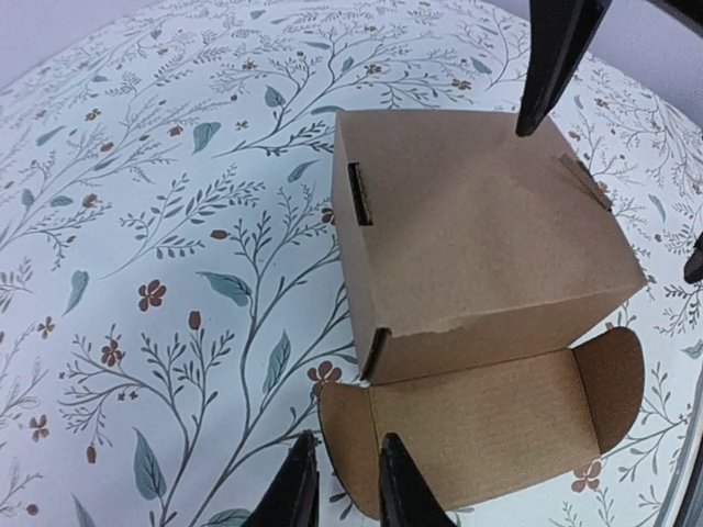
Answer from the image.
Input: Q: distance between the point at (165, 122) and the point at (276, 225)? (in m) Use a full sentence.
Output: As the crow flies, the point at (165, 122) to the point at (276, 225) is 0.136 meters.
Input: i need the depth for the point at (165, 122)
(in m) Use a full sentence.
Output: The z-distance from the camera to the point at (165, 122) is 0.243 meters.
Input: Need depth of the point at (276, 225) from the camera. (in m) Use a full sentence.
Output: Along the camera's viewing axis, the point at (276, 225) is 0.196 meters out.
